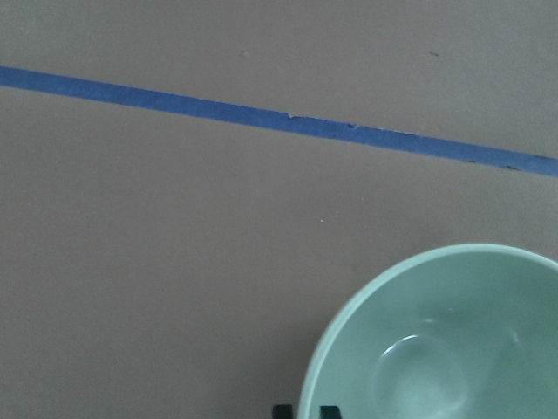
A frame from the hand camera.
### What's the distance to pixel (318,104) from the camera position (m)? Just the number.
0.211

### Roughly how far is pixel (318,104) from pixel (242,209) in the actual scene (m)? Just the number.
0.068

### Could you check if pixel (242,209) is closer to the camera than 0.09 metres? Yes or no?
No

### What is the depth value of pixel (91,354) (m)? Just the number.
0.184

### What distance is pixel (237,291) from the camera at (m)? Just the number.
0.194

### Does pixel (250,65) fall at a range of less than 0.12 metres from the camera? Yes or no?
No

